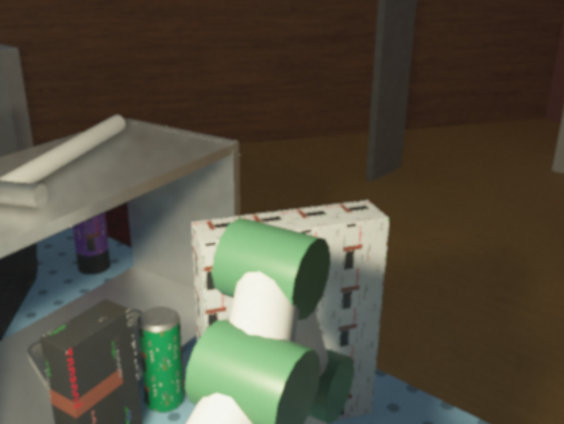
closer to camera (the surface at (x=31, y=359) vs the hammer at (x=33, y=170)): hammer at (x=33, y=170)
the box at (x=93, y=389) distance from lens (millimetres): 664
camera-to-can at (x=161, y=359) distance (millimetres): 763
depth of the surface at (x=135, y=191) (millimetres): 752
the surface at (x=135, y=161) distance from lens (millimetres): 832
